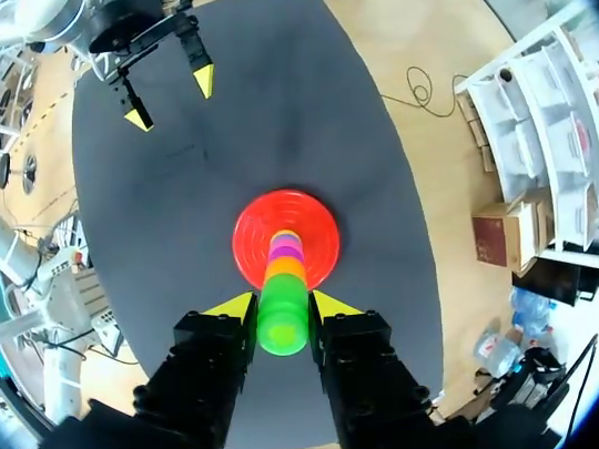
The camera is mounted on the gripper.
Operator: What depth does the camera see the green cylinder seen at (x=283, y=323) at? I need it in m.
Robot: 0.108 m.
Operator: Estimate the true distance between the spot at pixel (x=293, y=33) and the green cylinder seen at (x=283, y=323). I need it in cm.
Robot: 47.8 cm.
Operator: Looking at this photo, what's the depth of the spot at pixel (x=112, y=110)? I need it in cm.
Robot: 34.1 cm.
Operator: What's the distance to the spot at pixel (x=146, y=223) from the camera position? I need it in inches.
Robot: 14.5 in.
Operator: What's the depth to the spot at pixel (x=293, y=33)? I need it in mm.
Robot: 343 mm.
